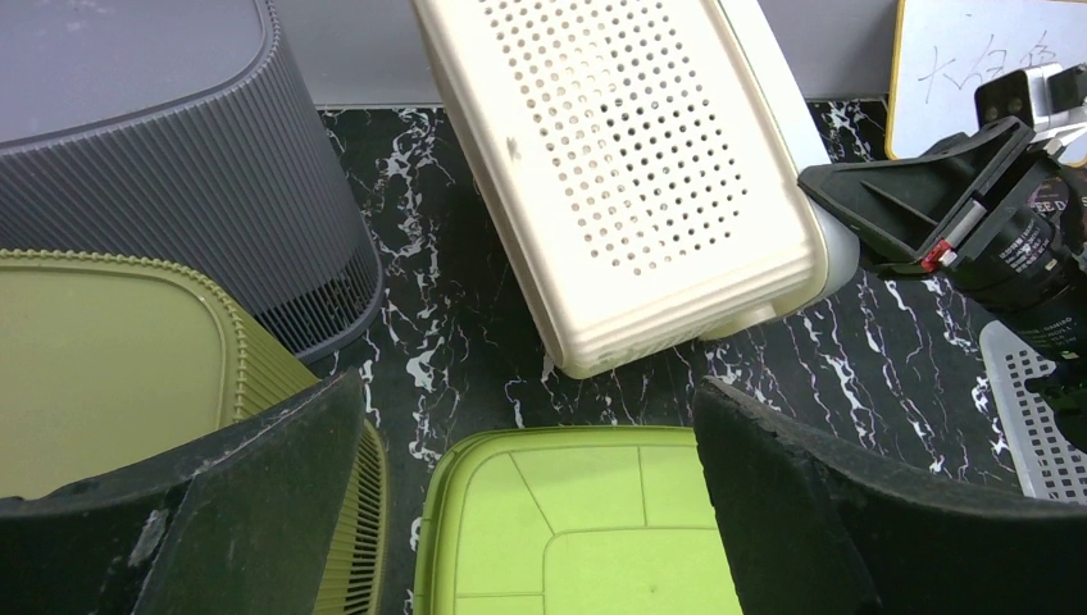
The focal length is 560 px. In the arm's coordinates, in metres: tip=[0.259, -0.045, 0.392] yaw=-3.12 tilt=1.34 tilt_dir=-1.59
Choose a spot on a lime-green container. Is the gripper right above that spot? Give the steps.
Lime-green container: pixel (572, 528)
Where the gripper would land: (478, 515)
Offset right in the picture ~ 0.072 m
Offset up in the picture ~ -0.009 m
Picture right, in the arm's axes = (cos(yaw), sin(yaw)) = (cos(-3.12), sin(-3.12)) = (-1.000, -0.022)
Picture up, in the arm's axes = (-sin(yaw), cos(yaw)) = (0.022, -1.000)
Move = offset right * picture right + offset up * picture up = 0.072 * (-1.000, -0.022) + (-0.009) * (0.022, -1.000) = (-0.072, 0.007) m
New position = tip + move = (0.259, -0.045) + (-0.072, 0.007) = (0.187, -0.038) m
Distance to move = sqrt((-0.072)**2 + 0.007**2) = 0.072 m
Lined up (within 0.02 m)? 0.072 >= 0.02, so no
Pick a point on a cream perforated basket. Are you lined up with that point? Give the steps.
Cream perforated basket: pixel (624, 103)
Where the gripper would land: (478, 515)
Offset right in the picture ~ 0.071 m
Offset up in the picture ~ 0.220 m
Picture right, in the arm's axes = (cos(yaw), sin(yaw)) = (cos(-3.12), sin(-3.12)) = (-1.000, -0.022)
Picture up, in the arm's axes = (-sin(yaw), cos(yaw)) = (0.022, -1.000)
Move = offset right * picture right + offset up * picture up = 0.071 * (-1.000, -0.022) + 0.220 * (0.022, -1.000) = (-0.066, -0.222) m
New position = tip + move = (0.259, -0.045) + (-0.066, -0.222) = (0.193, -0.267) m
Distance to move = sqrt((-0.066)**2 + (-0.222)**2) = 0.232 m
Lined up (within 0.02 m)? 0.232 >= 0.02, so no
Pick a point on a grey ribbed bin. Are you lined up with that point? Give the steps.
Grey ribbed bin: pixel (171, 165)
Where the gripper would land: (478, 515)
Offset right in the picture ~ -0.188 m
Offset up in the picture ~ 0.161 m
Picture right, in the arm's axes = (cos(yaw), sin(yaw)) = (cos(-3.12), sin(-3.12)) = (-1.000, -0.022)
Picture up, in the arm's axes = (-sin(yaw), cos(yaw)) = (0.022, -1.000)
Move = offset right * picture right + offset up * picture up = -0.188 * (-1.000, -0.022) + 0.161 * (0.022, -1.000) = (0.192, -0.157) m
New position = tip + move = (0.259, -0.045) + (0.192, -0.157) = (0.451, -0.202) m
Distance to move = sqrt(0.192**2 + (-0.157)**2) = 0.248 m
Lined up (within 0.02 m)? 0.248 >= 0.02, so no
